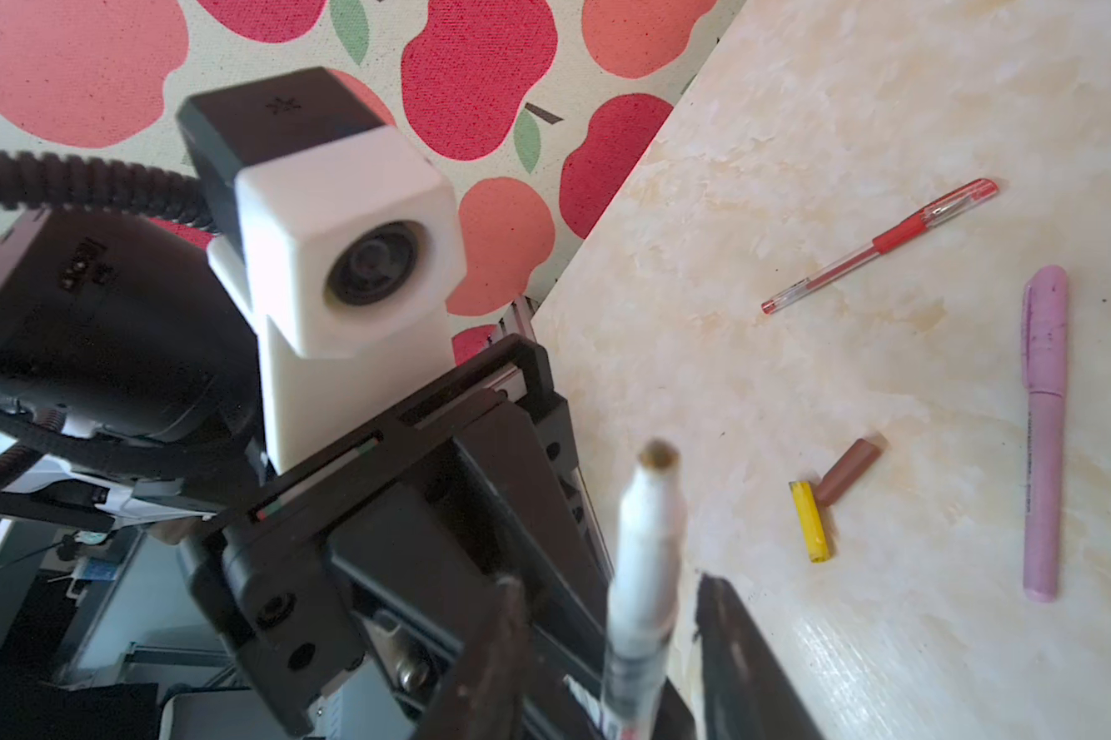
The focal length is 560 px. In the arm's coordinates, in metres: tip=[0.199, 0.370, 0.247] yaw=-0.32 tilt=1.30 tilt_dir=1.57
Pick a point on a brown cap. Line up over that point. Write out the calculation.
Brown cap: pixel (849, 467)
Spot straight below the gripper: (1052, 701)
Error right in the image ≈ -0.049 m
Error up in the image ≈ 0.102 m
Image right, in the arm's axes = (cos(yaw), sin(yaw)) = (cos(-0.32), sin(-0.32)) = (0.949, -0.315)
Image up, in the arm's axes = (-sin(yaw), cos(yaw)) = (0.315, 0.949)
Move = error right × image right + error up × image up = -0.049 × (0.949, -0.315) + 0.102 × (0.315, 0.949) = (-0.014, 0.112) m
Goal = tip + move = (0.199, 0.370) + (-0.014, 0.112) = (0.185, 0.482) m
Length of the move = √((-0.014)² + 0.112²) = 0.113 m
Lined up already (within 0.02 m)? 0.113 ≥ 0.02, so no
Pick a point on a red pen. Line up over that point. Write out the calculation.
Red pen: pixel (879, 242)
Spot straight below the gripper: (1052, 701)
Error right in the image ≈ 0.009 m (as if seen from straight overhead; perspective puts the point's pixel left of the landing spot)
Error up in the image ≈ 0.216 m
Image right, in the arm's axes = (cos(yaw), sin(yaw)) = (cos(-0.32), sin(-0.32)) = (0.949, -0.315)
Image up, in the arm's axes = (-sin(yaw), cos(yaw)) = (0.315, 0.949)
Move = error right × image right + error up × image up = 0.009 × (0.949, -0.315) + 0.216 × (0.315, 0.949) = (0.077, 0.202) m
Goal = tip + move = (0.199, 0.370) + (0.077, 0.202) = (0.276, 0.572) m
Length of the move = √(0.077² + 0.202²) = 0.216 m
Lined up already (within 0.02 m)? 0.216 ≥ 0.02, so no
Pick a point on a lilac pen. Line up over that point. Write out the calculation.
Lilac pen: pixel (1043, 438)
Spot straight below the gripper: (1052, 701)
Error right in the image ≈ 0.039 m
Error up in the image ≈ 0.085 m
Image right, in the arm's axes = (cos(yaw), sin(yaw)) = (cos(-0.32), sin(-0.32)) = (0.949, -0.315)
Image up, in the arm's axes = (-sin(yaw), cos(yaw)) = (0.315, 0.949)
Move = error right × image right + error up × image up = 0.039 × (0.949, -0.315) + 0.085 × (0.315, 0.949) = (0.064, 0.068) m
Goal = tip + move = (0.199, 0.370) + (0.064, 0.068) = (0.263, 0.438) m
Length of the move = √(0.064² + 0.068²) = 0.093 m
Lined up already (within 0.02 m)? 0.093 ≥ 0.02, so no
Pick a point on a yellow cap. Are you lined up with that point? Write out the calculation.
Yellow cap: pixel (812, 519)
Spot straight below the gripper: (1052, 701)
Error right in the image ≈ -0.075 m
Error up in the image ≈ 0.081 m
Image right, in the arm's axes = (cos(yaw), sin(yaw)) = (cos(-0.32), sin(-0.32)) = (0.949, -0.315)
Image up, in the arm's axes = (-sin(yaw), cos(yaw)) = (0.315, 0.949)
Move = error right × image right + error up × image up = -0.075 × (0.949, -0.315) + 0.081 × (0.315, 0.949) = (-0.046, 0.100) m
Goal = tip + move = (0.199, 0.370) + (-0.046, 0.100) = (0.153, 0.470) m
Length of the move = √((-0.046)² + 0.100²) = 0.110 m
Lined up (within 0.02 m)? 0.110 ≥ 0.02, so no
